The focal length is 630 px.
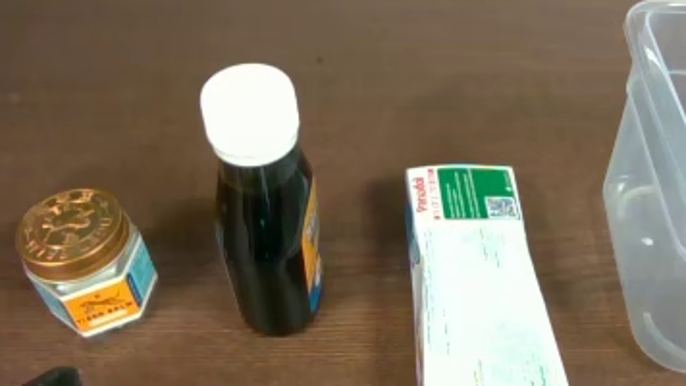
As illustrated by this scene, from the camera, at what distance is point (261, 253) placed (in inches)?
8.96

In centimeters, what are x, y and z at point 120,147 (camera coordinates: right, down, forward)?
(-12.2, -2.5, 35.8)

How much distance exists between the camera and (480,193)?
0.907ft

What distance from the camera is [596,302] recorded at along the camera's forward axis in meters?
0.27

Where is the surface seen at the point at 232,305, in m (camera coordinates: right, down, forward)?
(-0.047, 0.049, 0.280)

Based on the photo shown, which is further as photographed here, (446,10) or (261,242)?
(446,10)

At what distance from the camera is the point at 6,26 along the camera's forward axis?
1.500 feet

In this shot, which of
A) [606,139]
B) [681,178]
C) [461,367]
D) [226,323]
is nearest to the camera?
[681,178]

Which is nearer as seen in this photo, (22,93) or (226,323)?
(226,323)

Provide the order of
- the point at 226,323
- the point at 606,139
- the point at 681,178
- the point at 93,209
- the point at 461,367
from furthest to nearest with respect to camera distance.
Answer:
the point at 606,139, the point at 226,323, the point at 93,209, the point at 461,367, the point at 681,178

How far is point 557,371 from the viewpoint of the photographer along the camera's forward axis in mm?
218

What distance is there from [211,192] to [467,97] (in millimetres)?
160

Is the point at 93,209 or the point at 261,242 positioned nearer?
the point at 261,242

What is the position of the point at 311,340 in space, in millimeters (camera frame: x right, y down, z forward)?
(-12, 61, 266)

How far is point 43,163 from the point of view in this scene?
352 millimetres

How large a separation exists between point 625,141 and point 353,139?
0.14 meters

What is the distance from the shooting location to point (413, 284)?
26.3 cm

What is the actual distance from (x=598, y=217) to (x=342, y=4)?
252 mm

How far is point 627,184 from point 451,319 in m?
0.11

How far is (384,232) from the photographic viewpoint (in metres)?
0.30

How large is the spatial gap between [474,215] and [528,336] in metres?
0.06

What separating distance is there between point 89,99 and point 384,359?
250 millimetres

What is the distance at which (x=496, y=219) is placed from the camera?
266mm
